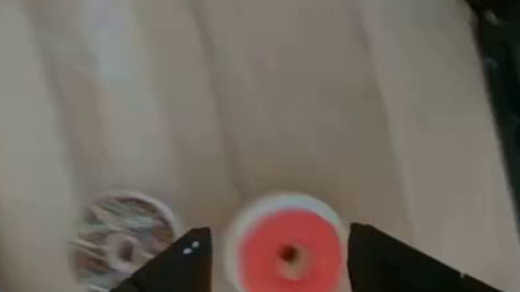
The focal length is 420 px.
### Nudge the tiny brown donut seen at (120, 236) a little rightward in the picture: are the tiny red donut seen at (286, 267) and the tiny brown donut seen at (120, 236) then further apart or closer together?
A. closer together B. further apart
A. closer together

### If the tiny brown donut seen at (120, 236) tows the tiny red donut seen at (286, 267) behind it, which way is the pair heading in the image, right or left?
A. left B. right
A. left

